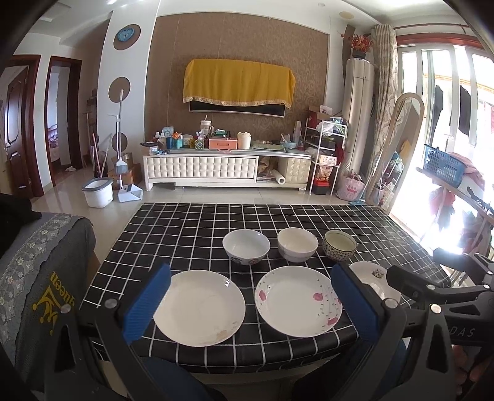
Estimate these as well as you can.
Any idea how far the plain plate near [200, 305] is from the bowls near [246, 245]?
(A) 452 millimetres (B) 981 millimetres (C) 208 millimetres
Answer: (C)
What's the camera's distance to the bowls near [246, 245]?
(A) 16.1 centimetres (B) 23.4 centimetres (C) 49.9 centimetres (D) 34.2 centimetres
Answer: (C)
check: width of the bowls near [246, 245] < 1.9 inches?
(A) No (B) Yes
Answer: (A)
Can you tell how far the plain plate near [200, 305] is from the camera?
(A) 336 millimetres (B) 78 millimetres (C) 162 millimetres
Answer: (A)
